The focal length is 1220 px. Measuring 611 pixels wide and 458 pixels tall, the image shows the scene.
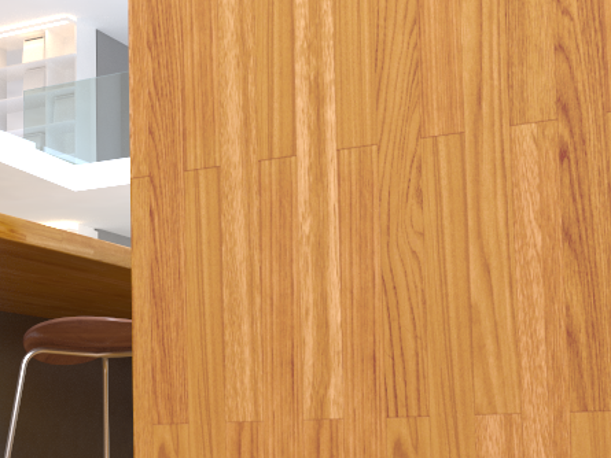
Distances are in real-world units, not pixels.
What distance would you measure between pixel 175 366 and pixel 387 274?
0.14 metres

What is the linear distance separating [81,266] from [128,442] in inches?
58.0

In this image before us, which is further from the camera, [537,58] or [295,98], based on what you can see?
[295,98]

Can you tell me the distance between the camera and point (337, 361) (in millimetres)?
672

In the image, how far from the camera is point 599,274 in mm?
625

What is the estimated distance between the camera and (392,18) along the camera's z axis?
0.69 meters

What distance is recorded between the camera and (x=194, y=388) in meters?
0.70

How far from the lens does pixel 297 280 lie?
688 mm

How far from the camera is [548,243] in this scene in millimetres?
637

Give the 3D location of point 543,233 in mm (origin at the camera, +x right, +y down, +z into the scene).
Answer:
(121, 3, 639)

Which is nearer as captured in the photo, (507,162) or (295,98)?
(507,162)

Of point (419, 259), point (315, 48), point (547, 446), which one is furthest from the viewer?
point (315, 48)

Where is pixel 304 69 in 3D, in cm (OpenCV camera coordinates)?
(0, -9, 71)

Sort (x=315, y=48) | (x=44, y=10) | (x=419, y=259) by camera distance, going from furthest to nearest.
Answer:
(x=44, y=10)
(x=315, y=48)
(x=419, y=259)

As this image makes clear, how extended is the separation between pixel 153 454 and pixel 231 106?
211mm

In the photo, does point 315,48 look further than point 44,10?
No

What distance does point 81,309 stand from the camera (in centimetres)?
345

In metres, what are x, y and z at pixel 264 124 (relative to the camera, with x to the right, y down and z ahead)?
(-0.02, -0.06, 0.71)

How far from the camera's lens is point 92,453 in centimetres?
379

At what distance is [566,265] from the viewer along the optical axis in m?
0.63

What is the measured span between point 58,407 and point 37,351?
132 centimetres

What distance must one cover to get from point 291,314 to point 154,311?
90 millimetres

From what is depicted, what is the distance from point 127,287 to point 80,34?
9.29 m
